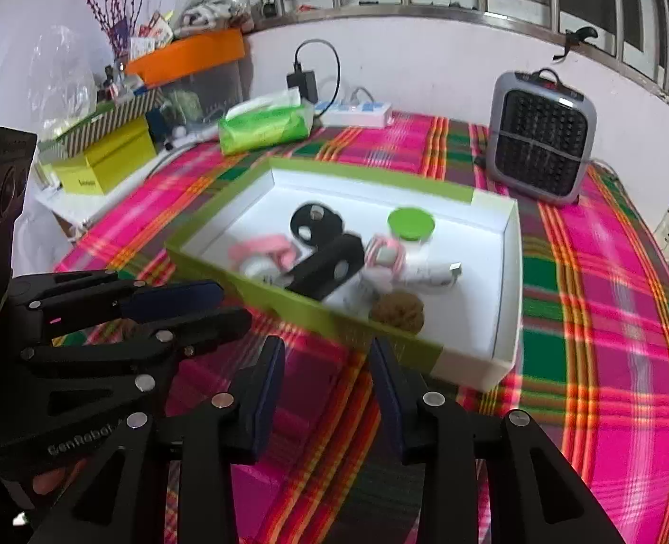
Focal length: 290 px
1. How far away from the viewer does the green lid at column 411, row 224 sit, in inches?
7.6 inches
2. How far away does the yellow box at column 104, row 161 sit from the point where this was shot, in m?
0.360 metres
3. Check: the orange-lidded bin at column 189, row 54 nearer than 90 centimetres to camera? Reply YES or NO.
YES
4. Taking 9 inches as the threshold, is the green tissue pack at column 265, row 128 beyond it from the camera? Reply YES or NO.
YES
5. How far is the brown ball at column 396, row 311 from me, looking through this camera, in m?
0.152 metres
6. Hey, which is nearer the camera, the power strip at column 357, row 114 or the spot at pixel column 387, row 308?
The spot at pixel column 387, row 308
